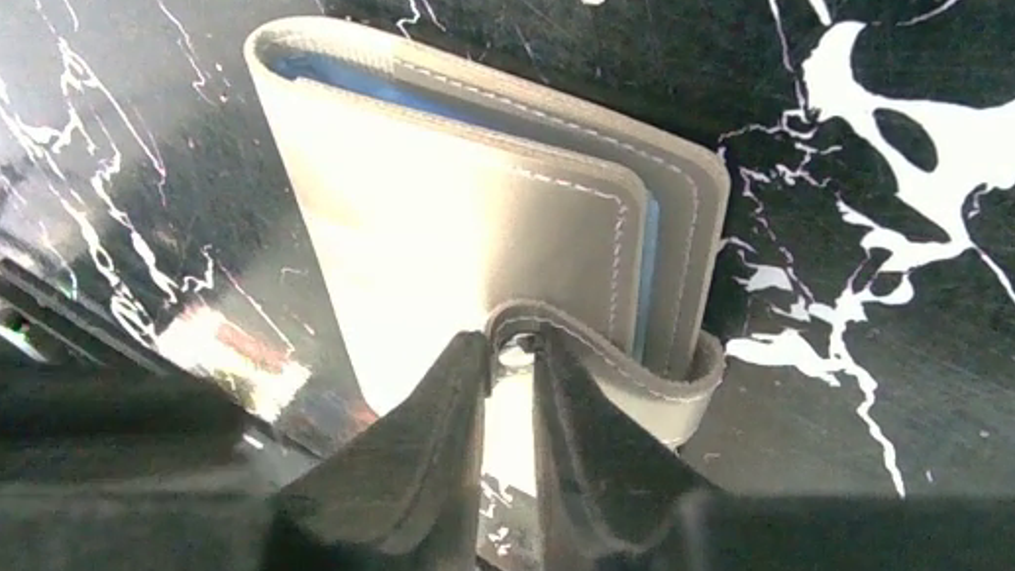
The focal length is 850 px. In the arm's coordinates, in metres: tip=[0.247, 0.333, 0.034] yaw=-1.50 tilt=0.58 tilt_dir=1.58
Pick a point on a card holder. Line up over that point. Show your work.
Card holder: pixel (495, 201)
Going straight down, the gripper lands at: (509, 339)
Gap right in the picture ≈ -0.004 m
Gap up in the picture ≈ 0.029 m
Picture right, in the arm's axes = (cos(yaw), sin(yaw)) = (cos(-1.50), sin(-1.50)) = (0.071, -0.997)
Picture up, in the arm's axes = (-sin(yaw), cos(yaw)) = (0.997, 0.071)
Move = gap right · picture right + gap up · picture up = -0.004 · (0.071, -0.997) + 0.029 · (0.997, 0.071) = (0.029, 0.006) m
Goal = tip + move = (0.247, 0.333) + (0.029, 0.006) = (0.276, 0.339) m
Length of the move = √(0.029² + 0.006²) = 0.030 m
Lined up before the move (within 0.02 m)? 0.030 ≥ 0.02, so no
